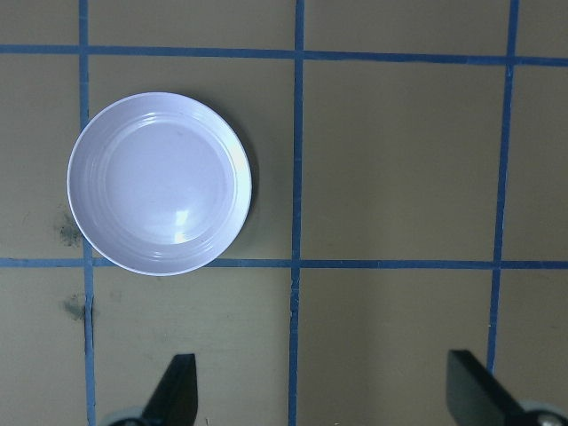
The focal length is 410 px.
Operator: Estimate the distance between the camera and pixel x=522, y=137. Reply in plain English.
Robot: The estimated depth of pixel x=522, y=137 from the camera is 482 mm.
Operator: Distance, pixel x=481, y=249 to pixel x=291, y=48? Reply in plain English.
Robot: The real-world distance between pixel x=481, y=249 and pixel x=291, y=48 is approximately 325 mm.
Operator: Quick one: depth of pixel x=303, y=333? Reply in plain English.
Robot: The picture puts pixel x=303, y=333 at a depth of 492 mm.
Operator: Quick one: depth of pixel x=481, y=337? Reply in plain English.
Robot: From the viewpoint of this photo, pixel x=481, y=337 is 499 mm away.
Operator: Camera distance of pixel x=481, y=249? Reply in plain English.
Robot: Looking through the camera, pixel x=481, y=249 is about 491 mm away.
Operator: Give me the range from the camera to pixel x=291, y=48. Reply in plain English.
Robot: Looking through the camera, pixel x=291, y=48 is about 466 mm away.
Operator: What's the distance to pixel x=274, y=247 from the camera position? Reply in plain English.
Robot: The picture puts pixel x=274, y=247 at a depth of 483 mm.
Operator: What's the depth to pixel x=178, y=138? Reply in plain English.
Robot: The camera is separated from pixel x=178, y=138 by 467 mm.
